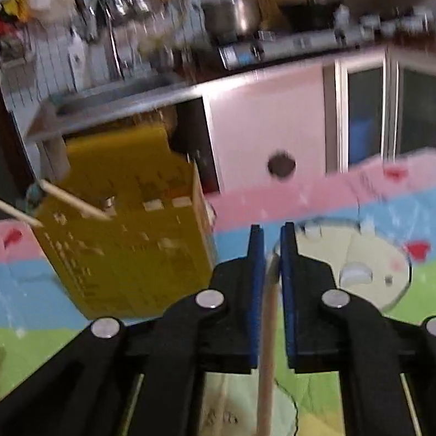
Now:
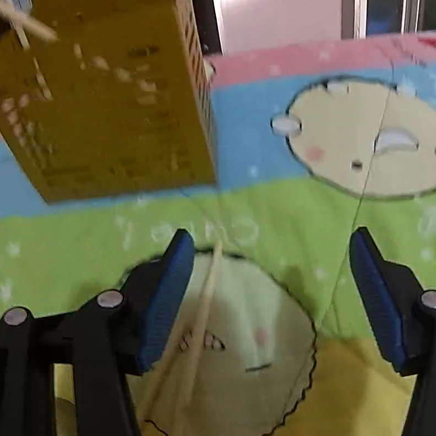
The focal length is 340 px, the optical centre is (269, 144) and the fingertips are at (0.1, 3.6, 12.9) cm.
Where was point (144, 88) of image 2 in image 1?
[168, 246]
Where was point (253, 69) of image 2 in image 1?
[246, 211]
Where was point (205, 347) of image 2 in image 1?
[224, 421]
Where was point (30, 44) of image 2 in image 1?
[87, 218]
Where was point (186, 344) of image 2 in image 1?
[212, 420]
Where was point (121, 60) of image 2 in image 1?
[156, 235]
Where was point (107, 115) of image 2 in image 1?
[143, 266]
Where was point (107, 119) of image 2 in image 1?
[143, 268]
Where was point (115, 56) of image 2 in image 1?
[151, 231]
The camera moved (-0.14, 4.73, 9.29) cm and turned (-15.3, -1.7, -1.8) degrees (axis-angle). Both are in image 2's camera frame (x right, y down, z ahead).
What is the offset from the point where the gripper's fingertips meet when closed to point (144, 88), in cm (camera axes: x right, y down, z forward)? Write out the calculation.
In image 1: (168, 246)
Lens distortion: too large to triangulate
Depth ≈ 18.6 cm
Right of the camera ≈ -7.3 cm
Down from the camera ≈ -3.2 cm
From the fingertips = (right, down, depth) - fingertips = (-7.3, -3.2, 18.6) - (0.1, 3.6, 12.9) = (-7.4, -6.8, 5.7) cm
If I closed now, would that point be between the fingertips? no
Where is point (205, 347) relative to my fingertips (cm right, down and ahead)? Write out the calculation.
In image 1: (224, 421)
Lens distortion: too large to triangulate
Depth ≈ 14.6 cm
Right of the camera ≈ -3.2 cm
Down from the camera ≈ 10.2 cm
From the fingertips = (right, down, depth) - fingertips = (-3.2, 10.2, 14.6) - (0.1, 3.6, 12.9) = (-3.3, 6.6, 1.7) cm
If I closed now, would that point be between the fingertips? no
